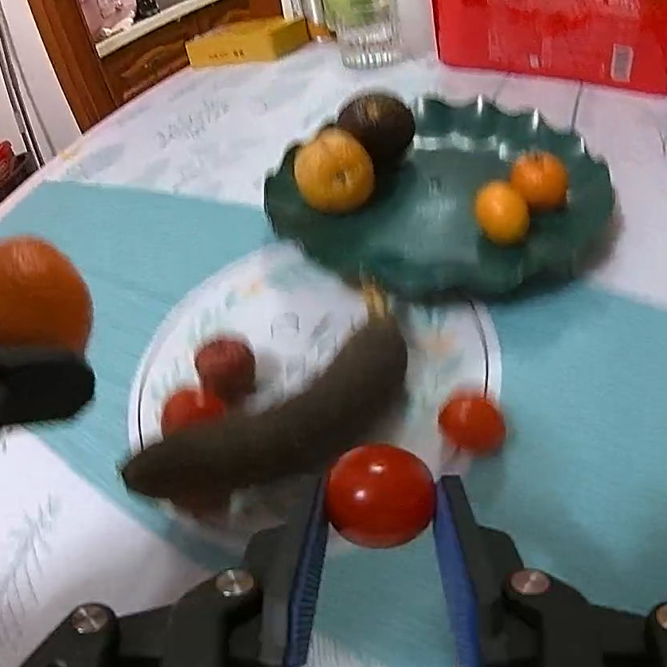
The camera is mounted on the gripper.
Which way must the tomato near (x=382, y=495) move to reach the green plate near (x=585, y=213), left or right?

right

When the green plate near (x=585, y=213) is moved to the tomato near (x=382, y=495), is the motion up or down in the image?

down

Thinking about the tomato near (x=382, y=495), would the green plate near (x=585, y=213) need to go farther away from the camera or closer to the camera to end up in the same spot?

closer

